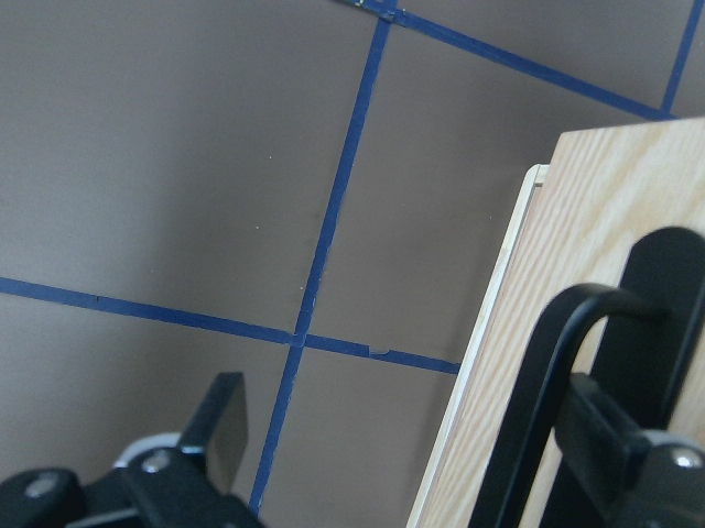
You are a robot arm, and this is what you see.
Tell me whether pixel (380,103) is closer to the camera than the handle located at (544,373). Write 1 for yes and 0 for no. 0
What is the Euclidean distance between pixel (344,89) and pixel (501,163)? roughly 5.0 inches
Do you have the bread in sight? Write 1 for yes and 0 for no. 0
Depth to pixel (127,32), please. roughly 12.3 inches
